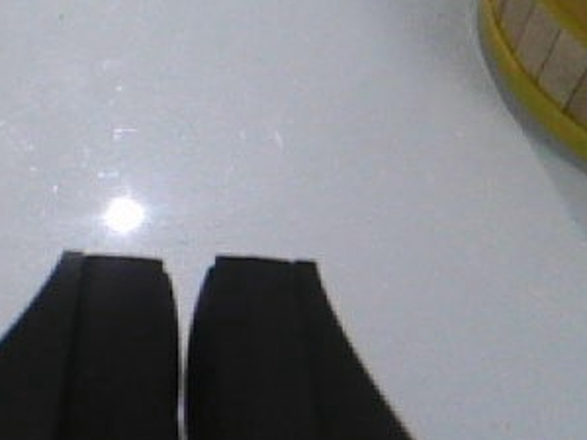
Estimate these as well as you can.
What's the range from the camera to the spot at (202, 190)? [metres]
0.398
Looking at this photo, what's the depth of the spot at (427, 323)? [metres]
0.379
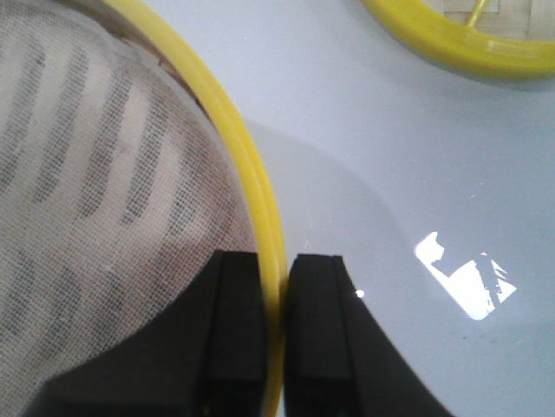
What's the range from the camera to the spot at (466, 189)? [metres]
0.236
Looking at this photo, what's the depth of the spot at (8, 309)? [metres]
0.156
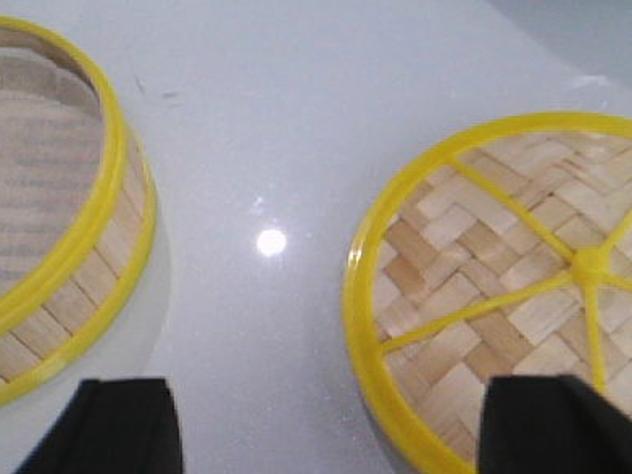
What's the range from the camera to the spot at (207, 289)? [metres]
0.418
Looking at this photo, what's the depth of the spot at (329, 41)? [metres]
0.501
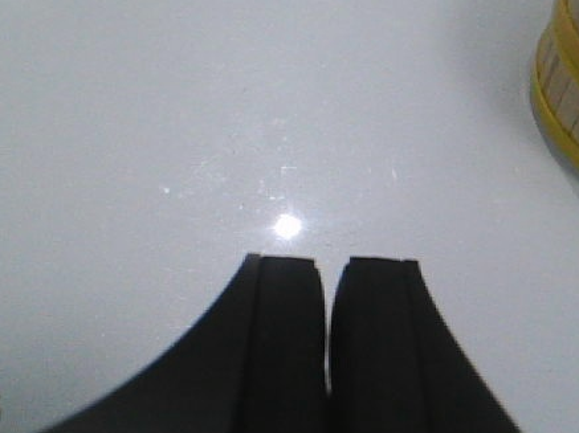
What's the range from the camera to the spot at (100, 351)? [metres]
0.352
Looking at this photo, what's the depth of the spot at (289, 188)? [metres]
0.404
